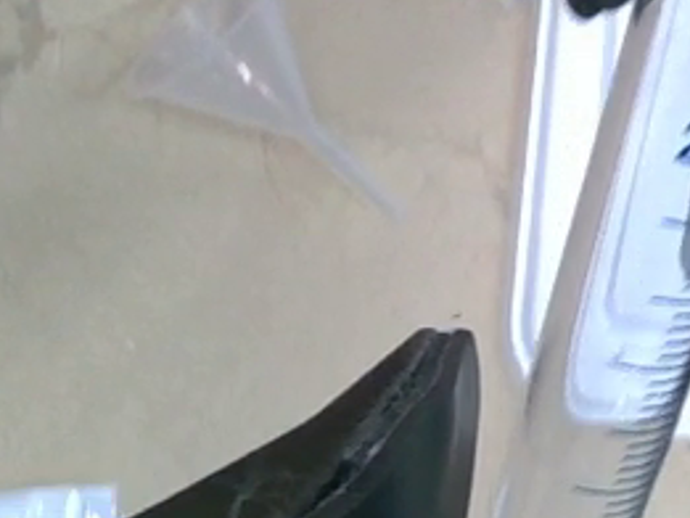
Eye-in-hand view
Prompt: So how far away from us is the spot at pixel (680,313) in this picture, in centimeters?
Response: 11.6 centimeters or so.

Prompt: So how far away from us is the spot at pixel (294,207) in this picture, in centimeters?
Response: 42.2 centimeters or so.

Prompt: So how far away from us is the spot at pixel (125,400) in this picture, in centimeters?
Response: 38.5 centimeters or so.

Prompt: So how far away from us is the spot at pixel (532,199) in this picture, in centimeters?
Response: 45.2 centimeters or so.

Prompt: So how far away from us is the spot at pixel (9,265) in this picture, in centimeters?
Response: 38.2 centimeters or so.

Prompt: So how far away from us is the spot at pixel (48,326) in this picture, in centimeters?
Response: 38.2 centimeters or so.

